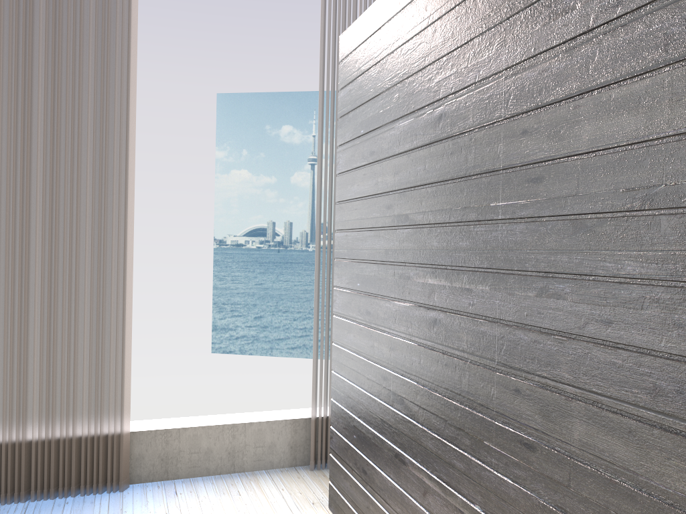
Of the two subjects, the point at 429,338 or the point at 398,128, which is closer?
the point at 429,338

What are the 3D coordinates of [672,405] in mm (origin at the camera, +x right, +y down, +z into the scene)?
(566, 256, 1020)

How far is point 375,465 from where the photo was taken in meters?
2.22

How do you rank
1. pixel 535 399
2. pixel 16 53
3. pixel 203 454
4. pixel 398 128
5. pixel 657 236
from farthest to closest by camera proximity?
pixel 203 454
pixel 16 53
pixel 398 128
pixel 535 399
pixel 657 236

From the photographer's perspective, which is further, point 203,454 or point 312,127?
point 312,127

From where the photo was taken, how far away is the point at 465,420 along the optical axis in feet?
5.37

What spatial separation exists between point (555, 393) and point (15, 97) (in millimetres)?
2553

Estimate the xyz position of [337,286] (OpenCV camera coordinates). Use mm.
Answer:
(-22, 133, 2647)

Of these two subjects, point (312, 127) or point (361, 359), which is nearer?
point (361, 359)

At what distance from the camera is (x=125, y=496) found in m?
2.77

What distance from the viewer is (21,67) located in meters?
2.67

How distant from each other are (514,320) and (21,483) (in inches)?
94.7

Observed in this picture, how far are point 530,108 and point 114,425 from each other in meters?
2.38

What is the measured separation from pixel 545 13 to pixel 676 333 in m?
0.77

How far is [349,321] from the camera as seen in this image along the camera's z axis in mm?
2499

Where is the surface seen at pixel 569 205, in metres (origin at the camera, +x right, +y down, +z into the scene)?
(0.48, -0.11, 1.27)

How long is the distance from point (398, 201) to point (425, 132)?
0.92ft

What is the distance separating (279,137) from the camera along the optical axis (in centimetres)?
3287

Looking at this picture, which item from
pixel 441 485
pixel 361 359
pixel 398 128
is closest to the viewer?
pixel 441 485

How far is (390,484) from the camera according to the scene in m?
2.08

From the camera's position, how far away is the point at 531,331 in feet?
4.52

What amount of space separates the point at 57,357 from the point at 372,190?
5.43 ft

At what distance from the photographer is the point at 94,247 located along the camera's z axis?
9.09ft
